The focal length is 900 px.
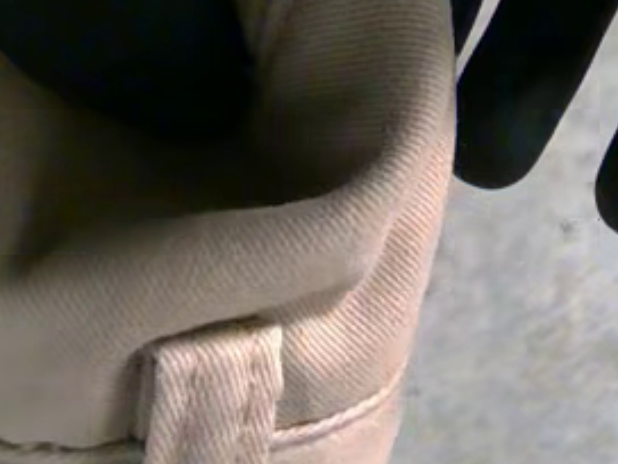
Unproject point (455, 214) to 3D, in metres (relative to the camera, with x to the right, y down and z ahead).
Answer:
(0.123, -0.014, 0.743)

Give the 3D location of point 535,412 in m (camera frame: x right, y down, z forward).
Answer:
(0.181, 0.145, 0.710)

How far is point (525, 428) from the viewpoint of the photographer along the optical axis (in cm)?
70.9

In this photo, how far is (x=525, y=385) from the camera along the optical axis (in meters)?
0.714

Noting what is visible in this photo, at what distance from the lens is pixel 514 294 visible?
72.5cm

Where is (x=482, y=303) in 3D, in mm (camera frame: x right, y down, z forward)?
(143, 59, 729)

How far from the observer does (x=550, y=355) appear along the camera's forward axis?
0.713 metres

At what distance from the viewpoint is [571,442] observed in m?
0.701

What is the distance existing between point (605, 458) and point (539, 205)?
20.8cm

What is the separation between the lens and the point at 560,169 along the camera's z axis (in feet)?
2.399

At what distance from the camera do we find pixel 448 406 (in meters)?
0.723

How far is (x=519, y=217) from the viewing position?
2.404 feet

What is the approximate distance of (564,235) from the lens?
0.723m
